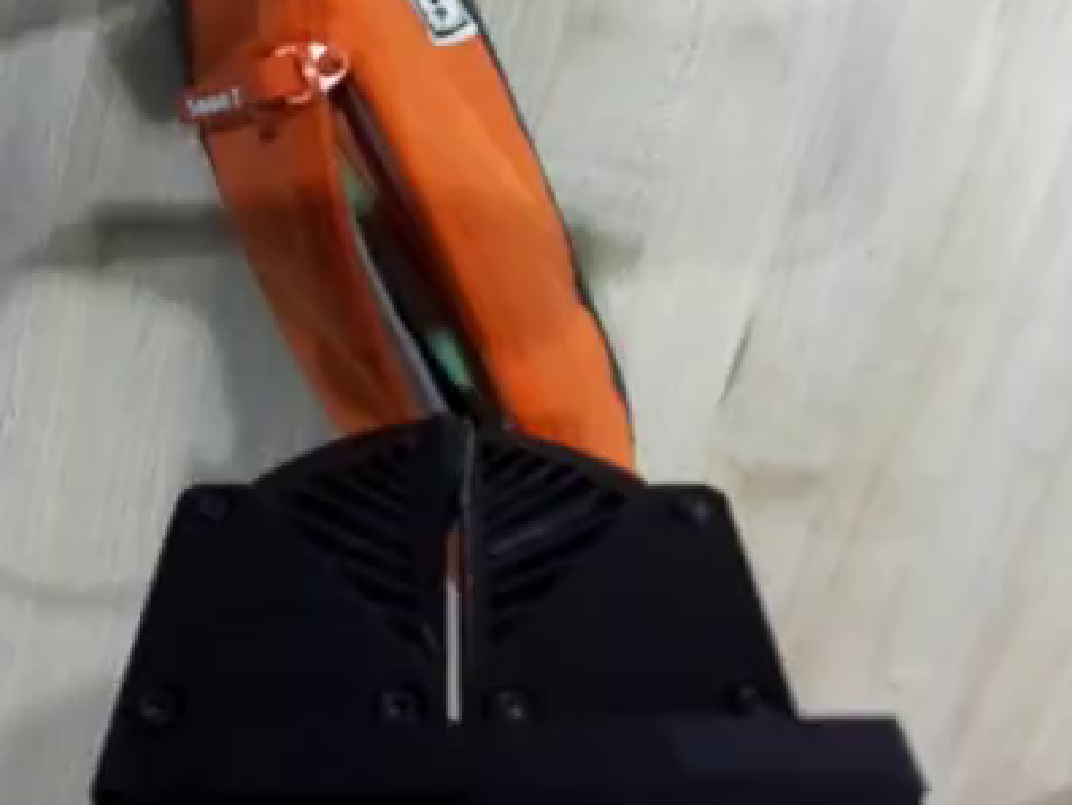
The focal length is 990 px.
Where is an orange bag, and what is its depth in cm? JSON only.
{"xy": [382, 179], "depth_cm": 22.8}
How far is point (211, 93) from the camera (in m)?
0.239
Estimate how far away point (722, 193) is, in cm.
33.0
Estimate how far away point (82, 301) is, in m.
0.308
